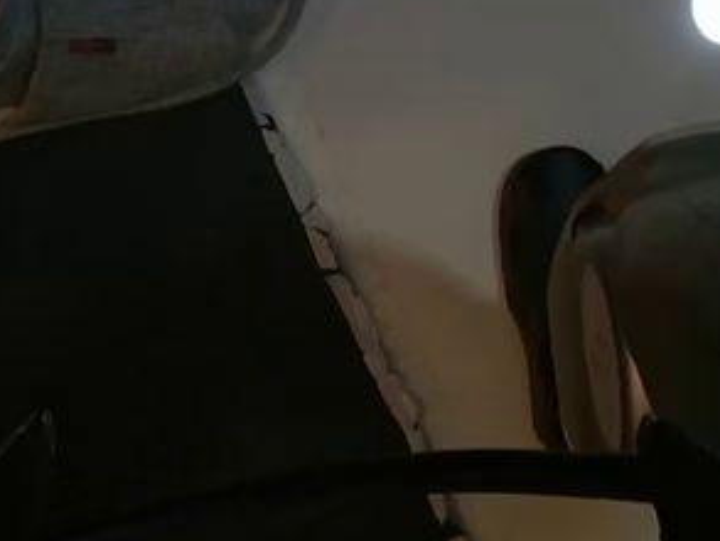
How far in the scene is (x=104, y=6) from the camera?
0.506 meters

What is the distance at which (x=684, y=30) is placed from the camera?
23.19 inches

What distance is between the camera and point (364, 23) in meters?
0.579

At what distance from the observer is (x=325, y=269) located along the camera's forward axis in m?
0.585

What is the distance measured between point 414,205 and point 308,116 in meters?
0.081

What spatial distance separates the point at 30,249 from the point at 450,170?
0.820 feet

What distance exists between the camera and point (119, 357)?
0.570 meters

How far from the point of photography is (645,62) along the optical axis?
591 mm

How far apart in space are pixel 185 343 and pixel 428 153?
0.181 meters

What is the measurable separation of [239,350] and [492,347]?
0.153 meters

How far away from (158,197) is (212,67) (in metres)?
0.080

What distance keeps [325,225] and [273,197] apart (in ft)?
0.113

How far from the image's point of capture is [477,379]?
0.601 m

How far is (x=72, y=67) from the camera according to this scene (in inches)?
20.06

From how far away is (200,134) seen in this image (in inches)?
22.29

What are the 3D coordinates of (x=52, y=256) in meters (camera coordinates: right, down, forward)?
(-0.179, -0.009, 0.562)

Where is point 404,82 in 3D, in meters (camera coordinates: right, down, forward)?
(0.024, -0.110, 0.585)

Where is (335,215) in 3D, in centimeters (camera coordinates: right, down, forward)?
(-1.6, -3.3, 58.5)
